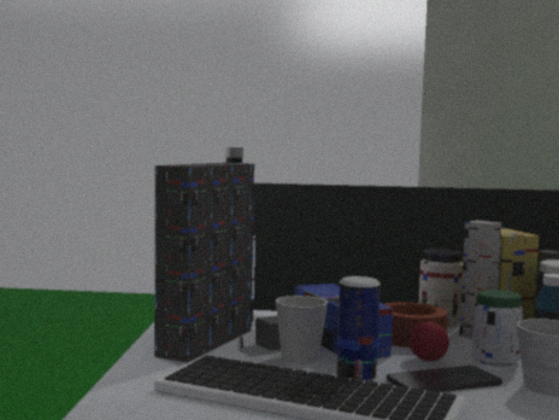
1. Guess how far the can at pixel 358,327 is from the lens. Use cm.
approximately 96.2 cm
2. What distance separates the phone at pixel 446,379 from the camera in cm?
approximately 97.6 cm
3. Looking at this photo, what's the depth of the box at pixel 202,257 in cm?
approximately 106.0 cm
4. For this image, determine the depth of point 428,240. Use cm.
approximately 167.2 cm
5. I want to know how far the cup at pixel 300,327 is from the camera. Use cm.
approximately 103.7 cm
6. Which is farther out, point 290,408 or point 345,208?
point 345,208
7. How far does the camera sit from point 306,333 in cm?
approximately 103.9 cm
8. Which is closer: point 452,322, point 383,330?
point 383,330
